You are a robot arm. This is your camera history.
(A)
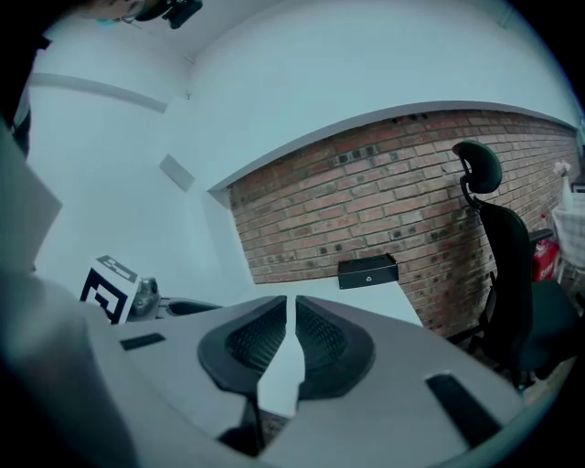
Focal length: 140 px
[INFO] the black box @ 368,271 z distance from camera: 492mm
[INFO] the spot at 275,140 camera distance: 546mm
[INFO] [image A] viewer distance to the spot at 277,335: 93mm
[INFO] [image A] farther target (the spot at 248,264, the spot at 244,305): The spot at 248,264
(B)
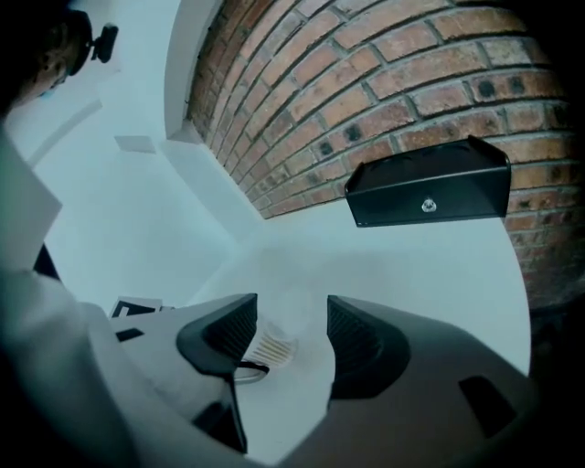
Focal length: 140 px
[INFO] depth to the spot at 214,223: 608mm
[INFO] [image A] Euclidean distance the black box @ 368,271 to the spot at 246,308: 538mm
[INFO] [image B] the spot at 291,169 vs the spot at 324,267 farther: The spot at 291,169
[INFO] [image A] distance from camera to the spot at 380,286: 463mm
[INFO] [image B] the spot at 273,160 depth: 429mm
